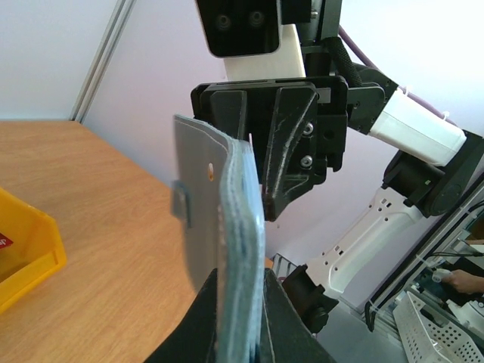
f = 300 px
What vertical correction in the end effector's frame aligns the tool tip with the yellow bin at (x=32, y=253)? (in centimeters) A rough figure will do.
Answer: down: 19 cm
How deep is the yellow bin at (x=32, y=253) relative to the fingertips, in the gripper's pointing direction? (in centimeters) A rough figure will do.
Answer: 24 cm
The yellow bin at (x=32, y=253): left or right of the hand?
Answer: left
